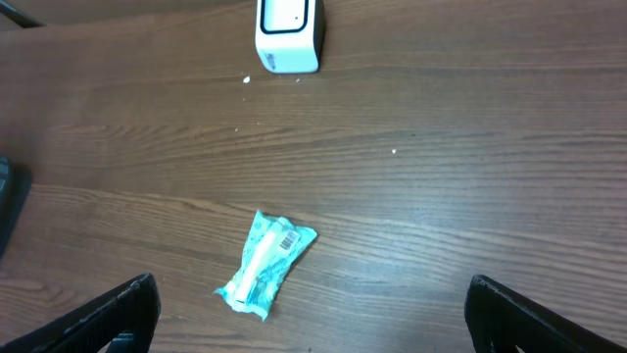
Compared with the teal packet at (277, 241), the jaws are further to the right in the image.
Vertical direction of the white barcode scanner at (290, 19) from the teal packet at (277, 241) in the frame: up
From the camera's view, the hand is located, with respect to the white barcode scanner at (290, 19), on the right.
